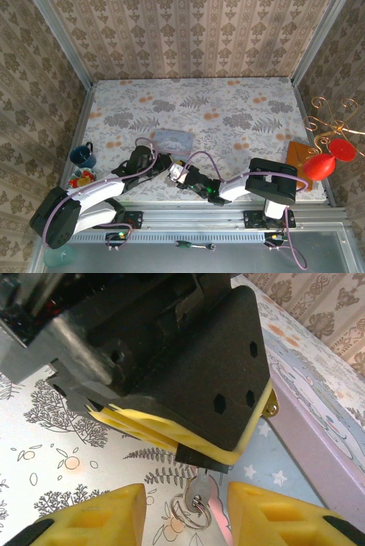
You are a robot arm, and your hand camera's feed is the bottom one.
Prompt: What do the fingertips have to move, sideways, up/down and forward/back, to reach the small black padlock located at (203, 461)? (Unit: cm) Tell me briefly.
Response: 0.7 centimetres right, 1.2 centimetres up and 0.7 centimetres forward in the hand's frame.

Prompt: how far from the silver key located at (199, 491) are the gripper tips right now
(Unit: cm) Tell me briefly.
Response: About 1.8 centimetres.

